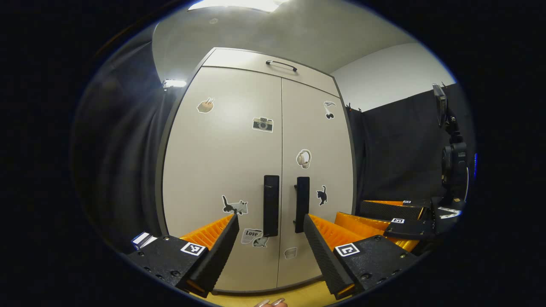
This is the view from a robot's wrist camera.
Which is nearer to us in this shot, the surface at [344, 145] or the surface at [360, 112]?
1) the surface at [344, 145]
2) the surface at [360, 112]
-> 1) the surface at [344, 145]
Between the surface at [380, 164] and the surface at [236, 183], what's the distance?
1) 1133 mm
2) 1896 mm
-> 1) 1133 mm
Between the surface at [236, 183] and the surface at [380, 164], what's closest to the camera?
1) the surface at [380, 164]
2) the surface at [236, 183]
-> 2) the surface at [236, 183]
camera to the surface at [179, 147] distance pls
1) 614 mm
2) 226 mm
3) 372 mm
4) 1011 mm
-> 2) 226 mm
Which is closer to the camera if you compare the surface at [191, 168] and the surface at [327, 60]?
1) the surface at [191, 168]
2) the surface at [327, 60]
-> 1) the surface at [191, 168]
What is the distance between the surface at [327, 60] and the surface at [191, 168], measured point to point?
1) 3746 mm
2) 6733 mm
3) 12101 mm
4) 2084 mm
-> 4) 2084 mm
